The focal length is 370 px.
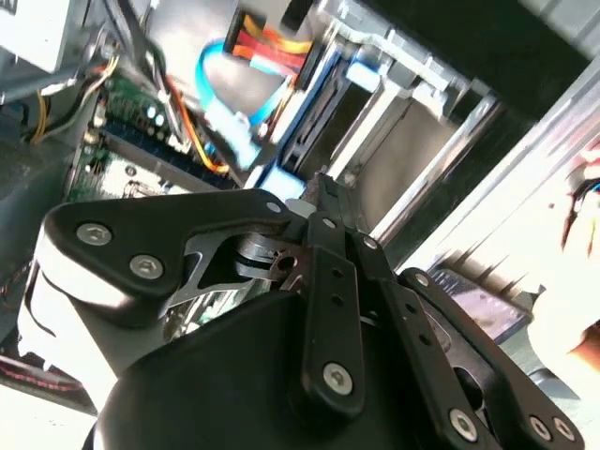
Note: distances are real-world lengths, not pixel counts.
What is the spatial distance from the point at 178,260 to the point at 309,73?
0.392 ft

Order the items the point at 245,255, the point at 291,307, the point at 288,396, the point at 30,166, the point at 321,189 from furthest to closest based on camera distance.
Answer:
1. the point at 30,166
2. the point at 321,189
3. the point at 245,255
4. the point at 291,307
5. the point at 288,396

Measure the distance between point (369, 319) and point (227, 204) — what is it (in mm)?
50

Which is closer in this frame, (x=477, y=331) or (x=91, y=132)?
(x=477, y=331)

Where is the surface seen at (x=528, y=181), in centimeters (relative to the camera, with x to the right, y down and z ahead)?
(23.7, -4.3, 38.0)

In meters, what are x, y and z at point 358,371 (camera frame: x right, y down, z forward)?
(0.011, 0.027, 0.068)

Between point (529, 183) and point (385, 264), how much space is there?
1.121 feet

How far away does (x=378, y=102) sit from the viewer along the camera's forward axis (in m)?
0.196

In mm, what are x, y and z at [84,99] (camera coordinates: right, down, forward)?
(-193, -111, 332)

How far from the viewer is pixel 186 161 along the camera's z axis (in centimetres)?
35.1

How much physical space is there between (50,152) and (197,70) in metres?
0.259

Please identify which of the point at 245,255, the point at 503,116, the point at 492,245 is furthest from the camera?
the point at 492,245

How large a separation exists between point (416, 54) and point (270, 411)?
0.164 meters

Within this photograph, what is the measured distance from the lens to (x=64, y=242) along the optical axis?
0.068m

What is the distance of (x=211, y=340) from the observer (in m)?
0.067

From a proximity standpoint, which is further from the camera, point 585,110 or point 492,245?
point 492,245

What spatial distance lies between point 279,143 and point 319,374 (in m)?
0.170

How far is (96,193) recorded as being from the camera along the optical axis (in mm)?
388

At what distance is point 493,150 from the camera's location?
0.609 ft

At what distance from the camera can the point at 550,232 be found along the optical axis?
0.397 meters

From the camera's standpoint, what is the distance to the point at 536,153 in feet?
1.197

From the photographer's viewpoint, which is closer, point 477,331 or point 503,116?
point 477,331

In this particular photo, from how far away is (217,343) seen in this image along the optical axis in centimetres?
6.7
